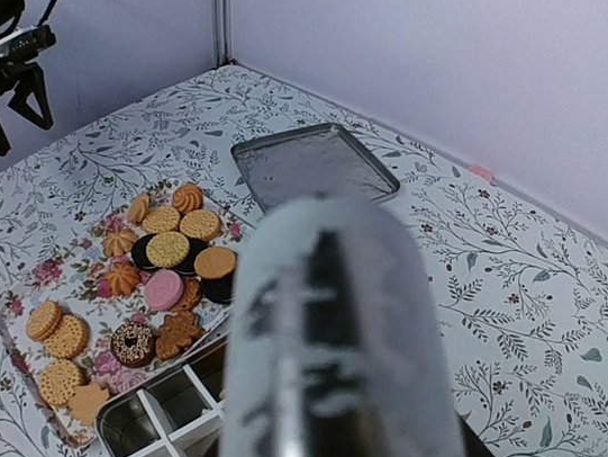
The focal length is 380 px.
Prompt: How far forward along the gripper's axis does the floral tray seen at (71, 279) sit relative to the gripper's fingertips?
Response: ~22.3 cm

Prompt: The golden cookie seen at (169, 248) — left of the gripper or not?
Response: yes

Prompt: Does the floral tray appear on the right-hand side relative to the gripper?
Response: no

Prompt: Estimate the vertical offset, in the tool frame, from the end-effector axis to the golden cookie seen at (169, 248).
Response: down 10.8 cm

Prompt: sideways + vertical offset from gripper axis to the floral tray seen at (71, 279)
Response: left 29.7 cm and down 13.2 cm

